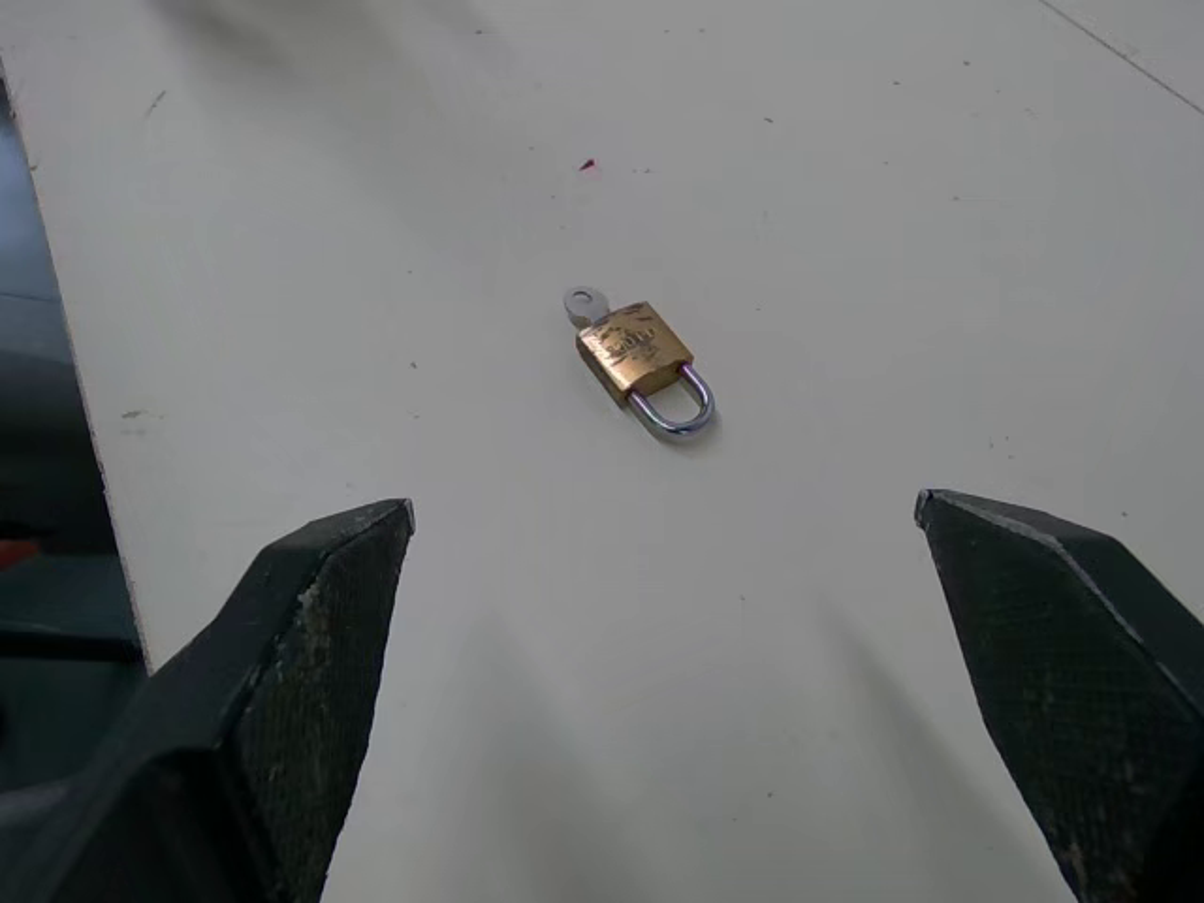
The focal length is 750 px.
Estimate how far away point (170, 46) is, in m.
0.28
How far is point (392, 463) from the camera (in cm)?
19.0
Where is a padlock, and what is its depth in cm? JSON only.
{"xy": [629, 347], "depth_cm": 20.1}
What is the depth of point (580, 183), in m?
0.24
